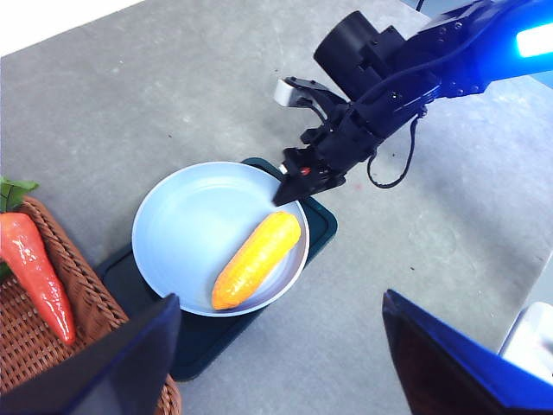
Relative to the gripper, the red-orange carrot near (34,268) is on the left.
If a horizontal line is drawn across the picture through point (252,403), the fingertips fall above it.
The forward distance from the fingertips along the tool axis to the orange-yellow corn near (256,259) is 28.9 cm.
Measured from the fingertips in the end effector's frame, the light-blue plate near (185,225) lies 12.3 cm left, 12.1 cm down and 34.7 cm forward.
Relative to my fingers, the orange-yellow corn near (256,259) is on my left.
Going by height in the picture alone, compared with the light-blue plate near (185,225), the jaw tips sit lower.
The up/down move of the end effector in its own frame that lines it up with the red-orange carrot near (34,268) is 11.7 cm down.
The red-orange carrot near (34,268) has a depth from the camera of 38.0 cm.
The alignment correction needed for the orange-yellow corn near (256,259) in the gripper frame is 3.1 cm left and 13.9 cm down.
